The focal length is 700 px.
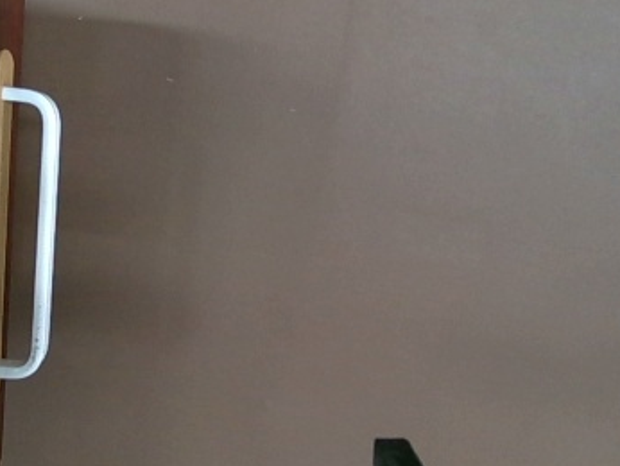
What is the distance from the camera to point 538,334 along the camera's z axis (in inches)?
22.89

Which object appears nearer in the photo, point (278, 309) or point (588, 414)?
point (278, 309)

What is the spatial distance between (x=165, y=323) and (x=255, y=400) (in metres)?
0.10

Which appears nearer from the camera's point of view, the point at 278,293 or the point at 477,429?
the point at 278,293

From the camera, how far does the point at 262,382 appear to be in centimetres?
56.8

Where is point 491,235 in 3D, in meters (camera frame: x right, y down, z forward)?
(0.138, 0.001, 0.561)

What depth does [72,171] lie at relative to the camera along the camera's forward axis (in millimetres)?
517

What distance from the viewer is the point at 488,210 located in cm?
55.6

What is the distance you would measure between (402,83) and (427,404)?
25.7 cm

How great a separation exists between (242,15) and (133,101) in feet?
0.34

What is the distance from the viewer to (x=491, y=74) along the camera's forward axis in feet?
1.75

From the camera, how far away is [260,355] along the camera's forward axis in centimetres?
56.3

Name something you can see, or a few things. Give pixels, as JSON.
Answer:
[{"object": "handle", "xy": [47, 230]}]

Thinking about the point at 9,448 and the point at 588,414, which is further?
the point at 588,414

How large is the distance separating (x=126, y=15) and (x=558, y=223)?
1.198ft

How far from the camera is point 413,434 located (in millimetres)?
590

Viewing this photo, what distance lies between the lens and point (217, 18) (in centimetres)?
50.5

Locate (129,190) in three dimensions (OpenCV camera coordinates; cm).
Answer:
(-14.0, -3.2, 52.4)
